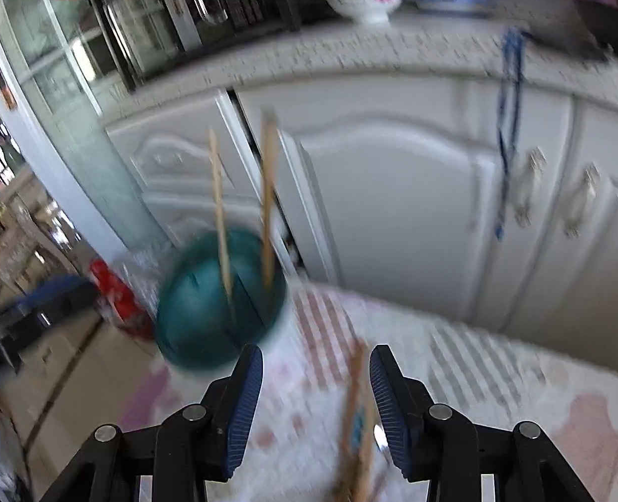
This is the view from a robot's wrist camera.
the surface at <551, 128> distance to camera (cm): 23
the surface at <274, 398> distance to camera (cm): 29
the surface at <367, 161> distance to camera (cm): 40
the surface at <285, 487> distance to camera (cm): 22
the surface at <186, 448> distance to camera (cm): 6
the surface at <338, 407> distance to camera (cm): 27
